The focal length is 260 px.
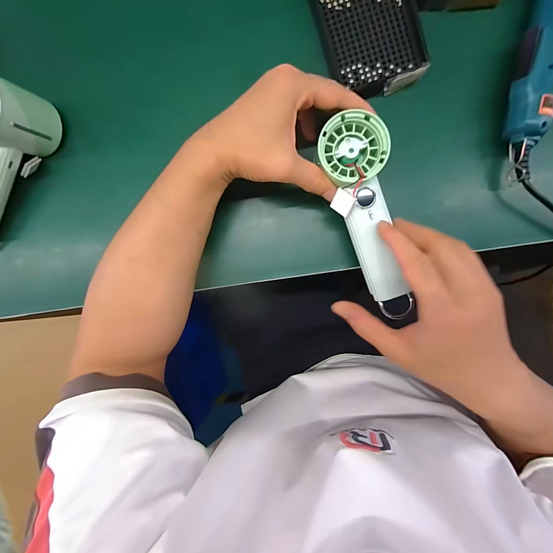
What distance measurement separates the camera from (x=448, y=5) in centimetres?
26.1

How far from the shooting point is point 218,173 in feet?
0.727

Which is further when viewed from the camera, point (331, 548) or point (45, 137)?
point (45, 137)

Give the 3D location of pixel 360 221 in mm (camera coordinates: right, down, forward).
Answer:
(81, -53, 247)

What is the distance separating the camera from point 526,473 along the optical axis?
0.253 metres

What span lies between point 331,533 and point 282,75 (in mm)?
333

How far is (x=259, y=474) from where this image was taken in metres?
0.225

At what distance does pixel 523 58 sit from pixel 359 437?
39.3 centimetres

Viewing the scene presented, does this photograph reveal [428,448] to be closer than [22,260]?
Yes

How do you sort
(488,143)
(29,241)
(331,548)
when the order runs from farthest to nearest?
(29,241) → (488,143) → (331,548)

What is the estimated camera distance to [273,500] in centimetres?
20.4

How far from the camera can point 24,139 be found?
264mm

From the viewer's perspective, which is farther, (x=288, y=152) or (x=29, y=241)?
(x=29, y=241)

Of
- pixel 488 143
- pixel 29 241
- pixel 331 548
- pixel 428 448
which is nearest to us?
pixel 331 548

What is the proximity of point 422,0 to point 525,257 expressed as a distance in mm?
625

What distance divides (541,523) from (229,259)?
324 mm

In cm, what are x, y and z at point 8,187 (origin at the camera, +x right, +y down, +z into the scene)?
(-30.0, -10.0, 28.8)

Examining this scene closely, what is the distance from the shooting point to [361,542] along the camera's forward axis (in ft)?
0.565

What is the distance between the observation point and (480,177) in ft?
0.936

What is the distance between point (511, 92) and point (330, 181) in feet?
0.643

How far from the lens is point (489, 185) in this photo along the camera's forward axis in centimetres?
28.4

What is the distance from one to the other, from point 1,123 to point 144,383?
0.282 metres

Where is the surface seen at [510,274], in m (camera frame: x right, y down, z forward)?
(0.593, -0.005, 0.653)
